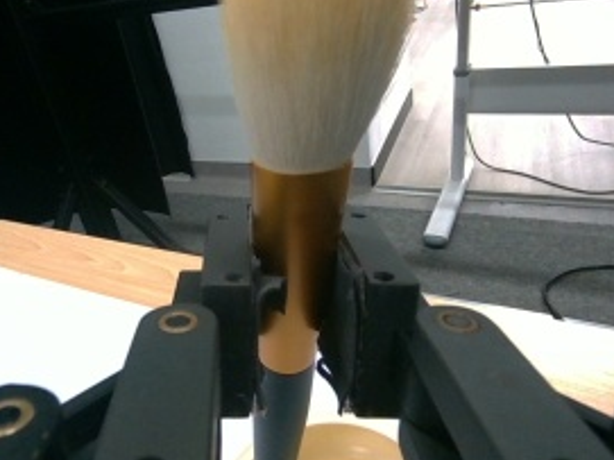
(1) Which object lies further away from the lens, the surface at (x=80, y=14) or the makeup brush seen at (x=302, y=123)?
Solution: The surface at (x=80, y=14)
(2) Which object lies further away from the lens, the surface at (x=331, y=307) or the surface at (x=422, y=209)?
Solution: The surface at (x=422, y=209)
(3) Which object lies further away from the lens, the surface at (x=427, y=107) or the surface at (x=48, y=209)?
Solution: The surface at (x=427, y=107)
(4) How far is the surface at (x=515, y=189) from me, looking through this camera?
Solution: Approximately 1.64 m
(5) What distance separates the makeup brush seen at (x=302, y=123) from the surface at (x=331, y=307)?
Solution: Approximately 0.04 m
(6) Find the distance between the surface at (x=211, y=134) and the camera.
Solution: Approximately 1.86 m
